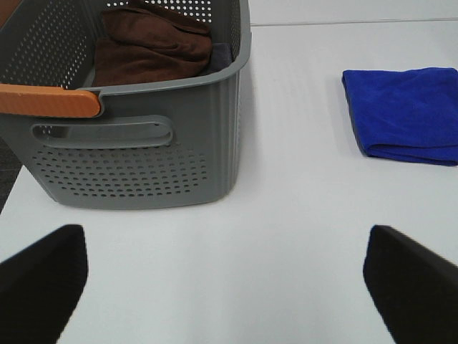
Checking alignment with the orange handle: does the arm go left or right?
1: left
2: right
1
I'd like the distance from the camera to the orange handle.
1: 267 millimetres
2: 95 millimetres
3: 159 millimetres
1
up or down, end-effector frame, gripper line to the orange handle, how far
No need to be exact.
Up by 17 millimetres.
